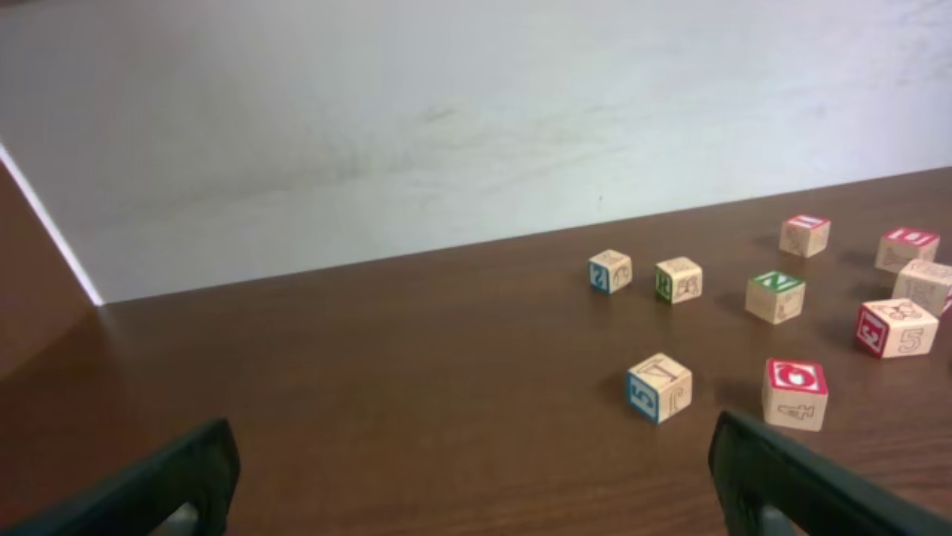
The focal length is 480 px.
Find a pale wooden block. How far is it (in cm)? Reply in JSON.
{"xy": [659, 377], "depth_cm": 32.1}
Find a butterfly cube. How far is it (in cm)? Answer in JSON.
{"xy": [775, 289], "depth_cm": 38.6}
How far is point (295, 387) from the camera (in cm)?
43.0
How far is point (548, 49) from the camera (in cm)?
53.7
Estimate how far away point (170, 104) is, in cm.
56.0
